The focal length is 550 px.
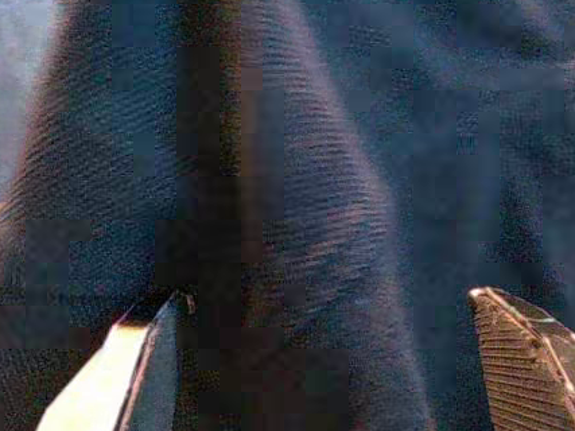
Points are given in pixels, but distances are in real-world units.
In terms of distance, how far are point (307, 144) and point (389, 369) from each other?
0.120 feet

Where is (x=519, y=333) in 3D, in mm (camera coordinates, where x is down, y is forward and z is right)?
(18, 84, 36)

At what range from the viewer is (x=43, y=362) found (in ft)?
0.29

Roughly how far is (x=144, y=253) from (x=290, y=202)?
26 mm

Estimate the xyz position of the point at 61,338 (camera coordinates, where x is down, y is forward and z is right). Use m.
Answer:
(0.020, 0.089, -0.037)

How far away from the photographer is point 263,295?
0.08 metres

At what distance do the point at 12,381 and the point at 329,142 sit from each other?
64 millimetres

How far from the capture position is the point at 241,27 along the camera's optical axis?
8.2cm

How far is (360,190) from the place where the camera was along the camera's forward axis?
0.08m

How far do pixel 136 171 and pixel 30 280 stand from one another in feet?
0.08

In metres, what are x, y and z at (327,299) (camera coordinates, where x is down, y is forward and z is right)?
(0.012, 0.080, 0.006)

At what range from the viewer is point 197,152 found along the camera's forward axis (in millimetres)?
86

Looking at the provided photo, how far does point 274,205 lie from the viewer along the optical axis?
81 millimetres

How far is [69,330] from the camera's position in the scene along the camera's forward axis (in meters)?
0.09

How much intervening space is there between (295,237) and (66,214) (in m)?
0.04

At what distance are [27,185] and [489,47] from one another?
10.7 cm

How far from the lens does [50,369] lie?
0.09 metres

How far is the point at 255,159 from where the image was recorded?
81mm
